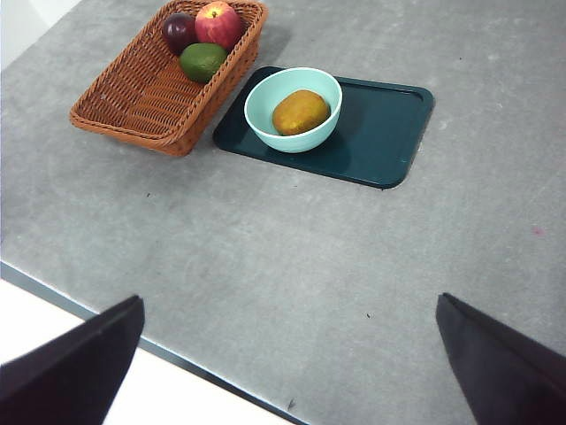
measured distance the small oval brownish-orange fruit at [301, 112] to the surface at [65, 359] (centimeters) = 43
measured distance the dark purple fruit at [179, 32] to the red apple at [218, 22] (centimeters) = 7
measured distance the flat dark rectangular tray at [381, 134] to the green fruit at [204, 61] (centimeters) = 27
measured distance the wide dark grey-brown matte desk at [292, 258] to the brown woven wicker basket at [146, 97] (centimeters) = 37
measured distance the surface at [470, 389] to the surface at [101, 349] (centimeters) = 9
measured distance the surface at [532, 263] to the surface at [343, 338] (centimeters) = 19
